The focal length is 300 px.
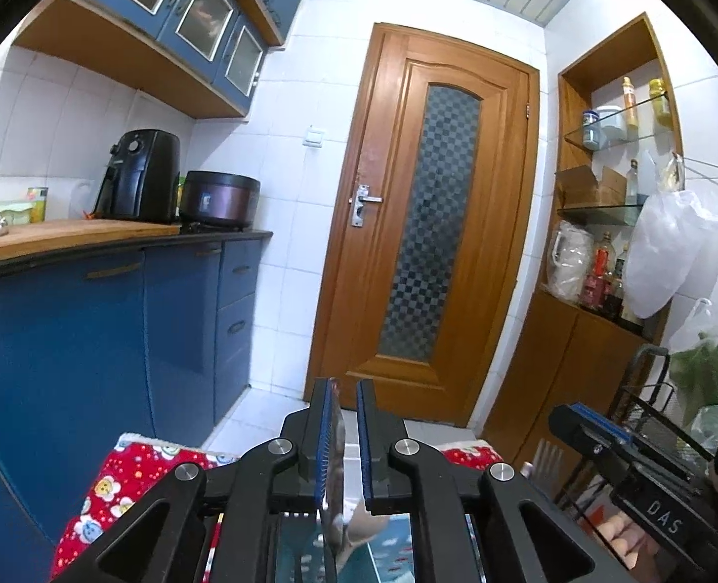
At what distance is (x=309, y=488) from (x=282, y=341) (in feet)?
4.582

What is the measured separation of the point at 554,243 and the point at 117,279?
4.614 feet

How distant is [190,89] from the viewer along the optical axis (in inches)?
32.39

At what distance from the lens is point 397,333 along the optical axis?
4.472 ft

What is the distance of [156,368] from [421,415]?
122.7 centimetres

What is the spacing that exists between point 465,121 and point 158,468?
1522 mm

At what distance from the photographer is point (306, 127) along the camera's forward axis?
1.209m

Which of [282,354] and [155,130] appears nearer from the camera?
[155,130]

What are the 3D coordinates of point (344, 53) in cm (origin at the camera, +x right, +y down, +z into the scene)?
(-5.3, -113.7, 112.3)

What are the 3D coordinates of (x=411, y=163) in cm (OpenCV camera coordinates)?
(22.5, -54.8, 121.0)

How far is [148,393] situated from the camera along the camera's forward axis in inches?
23.56

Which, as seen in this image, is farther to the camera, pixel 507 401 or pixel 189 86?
pixel 507 401

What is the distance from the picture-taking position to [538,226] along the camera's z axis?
4.018 feet

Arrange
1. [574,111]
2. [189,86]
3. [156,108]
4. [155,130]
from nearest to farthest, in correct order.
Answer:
[155,130] → [189,86] → [156,108] → [574,111]

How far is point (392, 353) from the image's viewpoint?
4.531 feet

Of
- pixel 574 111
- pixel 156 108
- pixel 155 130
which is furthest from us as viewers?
pixel 574 111

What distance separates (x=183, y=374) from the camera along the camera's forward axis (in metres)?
0.775

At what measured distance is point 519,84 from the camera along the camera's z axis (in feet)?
3.630

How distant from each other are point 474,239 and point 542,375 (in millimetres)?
647

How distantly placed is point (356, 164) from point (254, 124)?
525mm

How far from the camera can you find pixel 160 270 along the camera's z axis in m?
0.598

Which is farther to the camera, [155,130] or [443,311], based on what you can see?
[443,311]

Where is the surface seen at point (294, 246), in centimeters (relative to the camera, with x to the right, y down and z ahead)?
(-28.1, -19.9, 131.5)
